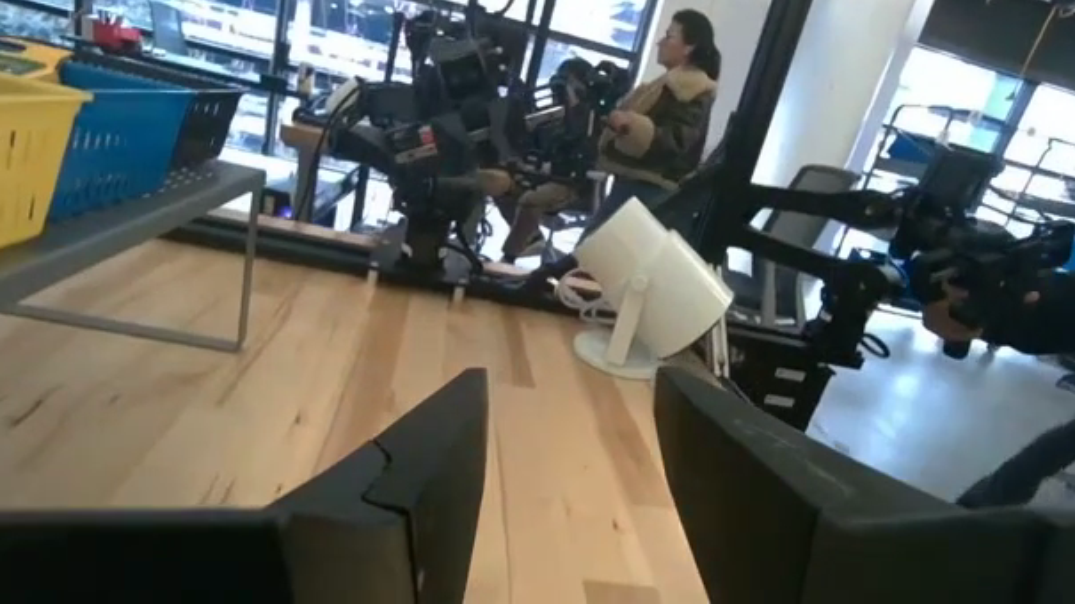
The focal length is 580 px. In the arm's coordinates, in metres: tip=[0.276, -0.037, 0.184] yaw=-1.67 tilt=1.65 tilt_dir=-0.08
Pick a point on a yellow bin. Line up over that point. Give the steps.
Yellow bin: pixel (15, 112)
Where the gripper would land: below the image
Gap right in the image ≈ -0.182 m
Gap up in the image ≈ 0.088 m
Image right, in the arm's axes = (cos(yaw), sin(yaw)) = (cos(-1.67), sin(-1.67)) = (-0.099, -0.995)
Image up, in the arm's axes = (-sin(yaw), cos(yaw)) = (0.995, -0.099)
Move = gap right · image right + gap up · image up = -0.182 · (-0.099, -0.995) + 0.088 · (0.995, -0.099) = (0.106, 0.172) m
Target = tip + move = (0.276, -0.037) + (0.106, 0.172) = (0.382, 0.135) m
Distance to move = √(0.106² + 0.172²) = 0.202 m
Lined up already (within 0.02 m)? 0.202 ≥ 0.02, so no
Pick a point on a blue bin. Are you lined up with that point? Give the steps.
Blue bin: pixel (128, 123)
Where the gripper would land: below the image
Gap right in the image ≈ -0.204 m
Gap up in the image ≈ 0.177 m
Image right, in the arm's axes = (cos(yaw), sin(yaw)) = (cos(-1.67), sin(-1.67)) = (-0.099, -0.995)
Image up, in the arm's axes = (-sin(yaw), cos(yaw)) = (0.995, -0.099)
Move = gap right · image right + gap up · image up = -0.204 · (-0.099, -0.995) + 0.177 · (0.995, -0.099) = (0.196, 0.185) m
Target = tip + move = (0.276, -0.037) + (0.196, 0.185) = (0.472, 0.148) m
Distance to move = √(0.196² + 0.185²) = 0.270 m
Lined up (within 0.02 m)? 0.270 ≥ 0.02, so no
